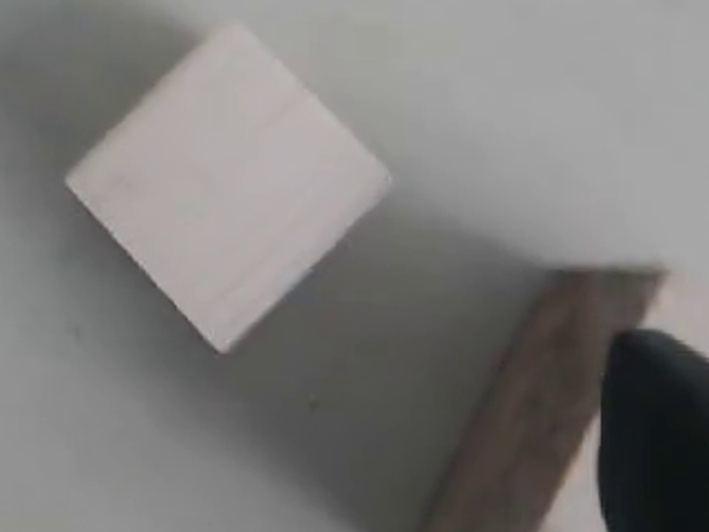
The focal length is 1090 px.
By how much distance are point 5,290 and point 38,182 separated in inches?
1.10

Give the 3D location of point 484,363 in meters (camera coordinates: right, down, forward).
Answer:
(0.031, 0.023, 0.278)

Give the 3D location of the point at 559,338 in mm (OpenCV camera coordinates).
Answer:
(43, 15, 242)

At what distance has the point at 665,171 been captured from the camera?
0.281 metres

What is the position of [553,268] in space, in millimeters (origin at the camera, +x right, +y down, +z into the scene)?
(49, 0, 279)

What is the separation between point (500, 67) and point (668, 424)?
0.590 feet

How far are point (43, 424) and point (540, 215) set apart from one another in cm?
13.3

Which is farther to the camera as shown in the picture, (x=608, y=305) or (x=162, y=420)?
(x=162, y=420)

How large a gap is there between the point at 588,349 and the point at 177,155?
0.293ft

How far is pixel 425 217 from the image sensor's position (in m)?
0.276

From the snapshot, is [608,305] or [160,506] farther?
[160,506]

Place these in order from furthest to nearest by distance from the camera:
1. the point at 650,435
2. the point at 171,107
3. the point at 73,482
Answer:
the point at 73,482, the point at 171,107, the point at 650,435

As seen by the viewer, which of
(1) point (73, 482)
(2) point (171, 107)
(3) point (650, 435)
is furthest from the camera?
(1) point (73, 482)

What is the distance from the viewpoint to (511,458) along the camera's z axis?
9.08 inches

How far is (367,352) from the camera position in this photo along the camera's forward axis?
27.5cm

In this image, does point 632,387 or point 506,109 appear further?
point 506,109

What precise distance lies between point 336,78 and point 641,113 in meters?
0.077

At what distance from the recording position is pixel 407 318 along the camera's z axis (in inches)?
10.87

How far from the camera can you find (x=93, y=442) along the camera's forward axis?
0.270m

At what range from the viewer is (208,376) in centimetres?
27.2

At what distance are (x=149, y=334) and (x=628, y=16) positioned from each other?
0.145 metres

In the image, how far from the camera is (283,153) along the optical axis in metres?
0.223

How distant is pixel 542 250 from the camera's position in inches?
10.97
